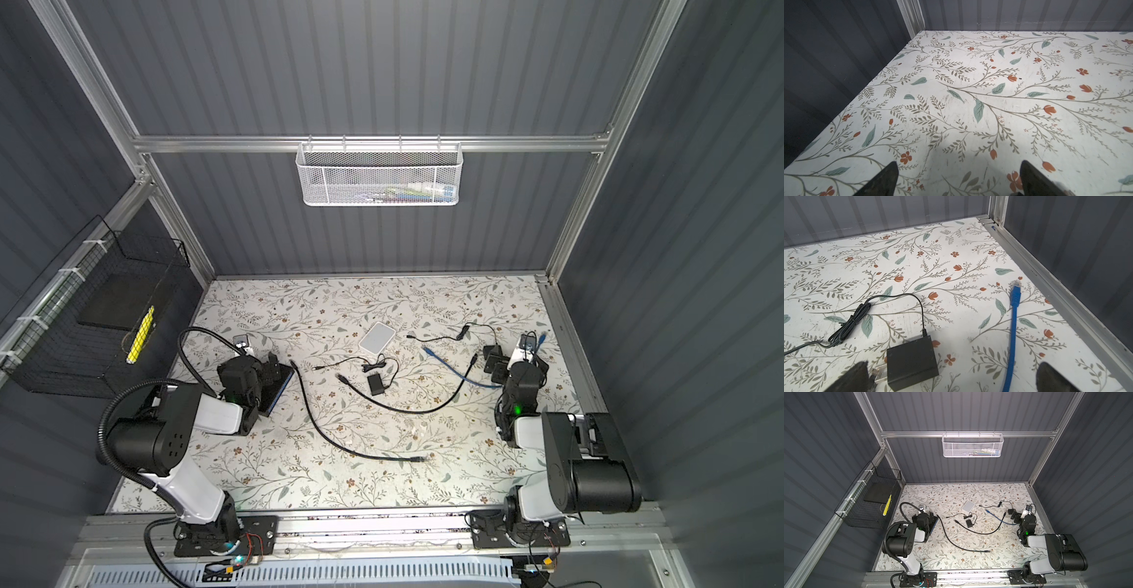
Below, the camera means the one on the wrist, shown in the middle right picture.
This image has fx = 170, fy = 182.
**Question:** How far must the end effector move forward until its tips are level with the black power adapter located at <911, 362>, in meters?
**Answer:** Approximately 0.055 m.

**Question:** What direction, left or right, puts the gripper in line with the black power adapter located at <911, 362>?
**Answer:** Left.

